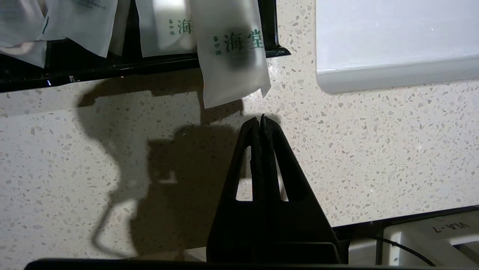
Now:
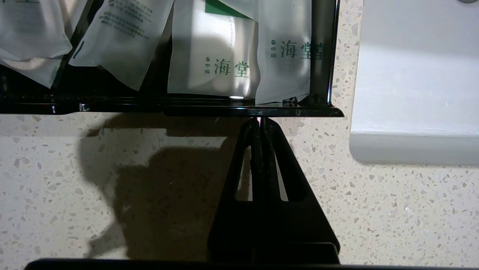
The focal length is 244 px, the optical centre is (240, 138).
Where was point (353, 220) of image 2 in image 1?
[327, 145]
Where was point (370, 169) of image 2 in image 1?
[338, 97]
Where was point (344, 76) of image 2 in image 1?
[303, 12]
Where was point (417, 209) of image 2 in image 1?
[386, 128]
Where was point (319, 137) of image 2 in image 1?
[287, 74]
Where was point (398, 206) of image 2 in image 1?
[368, 128]
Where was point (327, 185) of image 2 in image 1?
[300, 117]
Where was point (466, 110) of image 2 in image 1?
[453, 31]
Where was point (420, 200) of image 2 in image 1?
[389, 120]
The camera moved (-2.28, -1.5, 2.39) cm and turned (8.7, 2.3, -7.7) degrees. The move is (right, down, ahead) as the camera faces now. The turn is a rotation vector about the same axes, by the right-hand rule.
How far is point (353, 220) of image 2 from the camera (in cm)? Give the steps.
In image 1: (327, 145)
Lens distortion: small
With the camera's turn undone = (327, 145) rotated by (-8.7, -2.3, 7.7) degrees = (313, 193)
Parallax in x = 313 - 353 = -40 px
Pixels from centre = 313 - 240 = 73 px
Depth = (focal length * move right - pixels from centre * move ahead) / parallax = (244 * (-2.28) - 73 * 2.39) / (-40) = (-556.32 - 174.47) / (-40) = -730.79 / (-40) = 18.3 cm
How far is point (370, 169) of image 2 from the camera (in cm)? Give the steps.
In image 1: (338, 97)
Lens distortion: small
With the camera's turn undone = (338, 97) rotated by (-8.7, -2.3, 7.7) degrees = (328, 147)
Parallax in x = 328 - 370 = -42 px
Pixels from centre = 328 - 240 = 88 px
Depth = (focal length * move right - pixels from centre * move ahead) / parallax = (244 * (-2.28) - 88 * 2.39) / (-42) = (-556.32 - 210.32) / (-42) = -766.64 / (-42) = 18.3 cm
